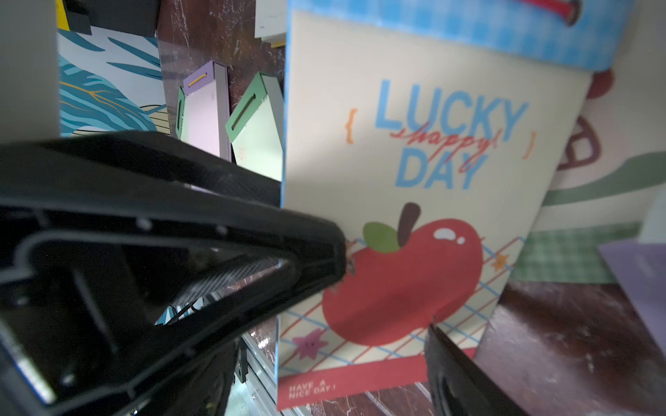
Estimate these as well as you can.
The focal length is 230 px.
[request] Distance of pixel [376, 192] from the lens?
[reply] 6.9 cm
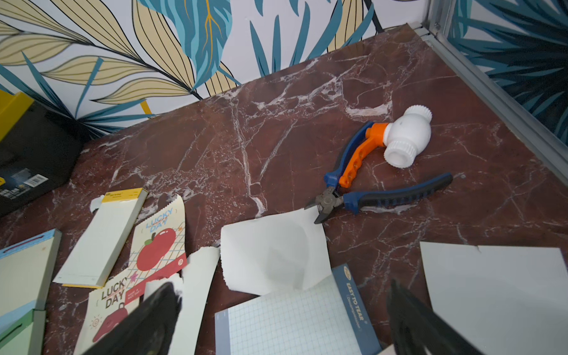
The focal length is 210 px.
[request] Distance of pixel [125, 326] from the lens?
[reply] 6.9 cm
